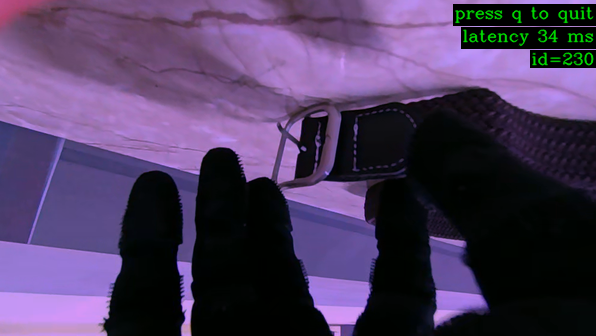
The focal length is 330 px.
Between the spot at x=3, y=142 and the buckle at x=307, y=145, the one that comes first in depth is the buckle at x=307, y=145.
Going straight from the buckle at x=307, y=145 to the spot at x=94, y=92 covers 118 millimeters.
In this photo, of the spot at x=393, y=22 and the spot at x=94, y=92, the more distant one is the spot at x=94, y=92.
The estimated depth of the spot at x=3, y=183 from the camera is 226 millimeters.
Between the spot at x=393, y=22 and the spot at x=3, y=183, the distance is 276 millimeters.
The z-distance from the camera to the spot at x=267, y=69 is 136 millimeters.
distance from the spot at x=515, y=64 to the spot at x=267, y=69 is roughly 92 millimeters
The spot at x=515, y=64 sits 118 millimeters from the camera.
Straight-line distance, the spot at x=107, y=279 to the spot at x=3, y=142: 127 millimeters.
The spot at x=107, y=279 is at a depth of 252 millimeters.
